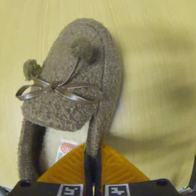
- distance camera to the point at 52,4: 21.3 centimetres.
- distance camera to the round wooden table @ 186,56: 16.8 centimetres.
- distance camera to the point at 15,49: 20.7 centimetres.
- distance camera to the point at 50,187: 6.7 centimetres.
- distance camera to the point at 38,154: 15.8 centimetres.
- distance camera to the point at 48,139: 16.7 centimetres.
